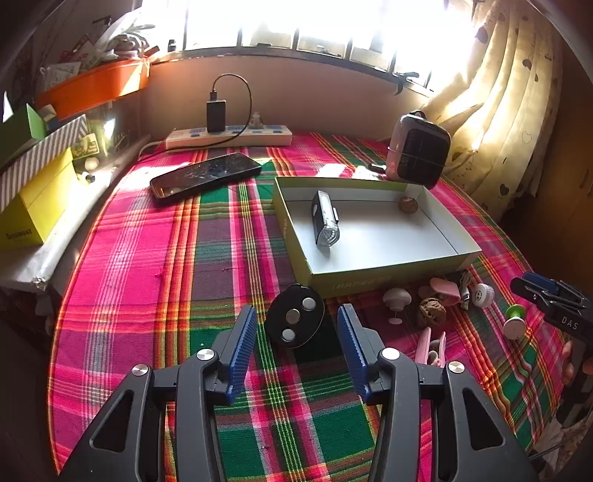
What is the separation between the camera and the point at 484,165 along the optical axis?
0.571 m

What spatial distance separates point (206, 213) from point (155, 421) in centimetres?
23.0

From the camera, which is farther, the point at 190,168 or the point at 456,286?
the point at 190,168

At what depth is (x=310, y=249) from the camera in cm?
22.7

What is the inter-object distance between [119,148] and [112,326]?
43.0cm

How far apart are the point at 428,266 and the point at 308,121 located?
0.503 metres

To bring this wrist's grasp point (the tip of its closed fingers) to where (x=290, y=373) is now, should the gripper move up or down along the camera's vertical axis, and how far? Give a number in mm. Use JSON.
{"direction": "down", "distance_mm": 50}

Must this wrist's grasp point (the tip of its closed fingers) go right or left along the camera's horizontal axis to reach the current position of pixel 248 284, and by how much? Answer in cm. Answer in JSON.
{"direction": "left", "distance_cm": 4.1}

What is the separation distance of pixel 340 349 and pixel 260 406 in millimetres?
73

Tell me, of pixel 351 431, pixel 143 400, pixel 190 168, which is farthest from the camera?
pixel 190 168

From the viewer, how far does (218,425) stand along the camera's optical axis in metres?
0.109

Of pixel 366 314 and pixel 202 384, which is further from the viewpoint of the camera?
pixel 366 314

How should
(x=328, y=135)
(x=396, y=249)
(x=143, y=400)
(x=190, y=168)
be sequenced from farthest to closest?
(x=328, y=135) → (x=190, y=168) → (x=396, y=249) → (x=143, y=400)

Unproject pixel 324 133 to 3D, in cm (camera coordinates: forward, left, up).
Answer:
(54.5, -7.4, 31.4)

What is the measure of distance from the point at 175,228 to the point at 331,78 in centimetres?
52.8

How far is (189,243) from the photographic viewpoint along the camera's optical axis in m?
0.214

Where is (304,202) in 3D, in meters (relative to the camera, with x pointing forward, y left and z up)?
(0.283, -0.009, 0.062)

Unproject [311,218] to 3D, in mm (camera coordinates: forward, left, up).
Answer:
(263, -18, 39)

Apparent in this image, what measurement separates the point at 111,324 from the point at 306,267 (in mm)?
172

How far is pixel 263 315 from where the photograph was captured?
0.568 feet

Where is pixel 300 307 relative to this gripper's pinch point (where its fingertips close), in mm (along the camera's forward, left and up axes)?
(26, -3, -3)

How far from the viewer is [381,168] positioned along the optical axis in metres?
0.407

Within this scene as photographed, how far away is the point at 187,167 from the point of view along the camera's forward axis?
0.996 ft

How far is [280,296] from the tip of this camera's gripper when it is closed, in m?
0.032

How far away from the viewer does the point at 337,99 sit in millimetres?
503

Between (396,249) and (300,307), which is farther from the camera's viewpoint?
(396,249)

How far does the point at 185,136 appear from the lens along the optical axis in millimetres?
367
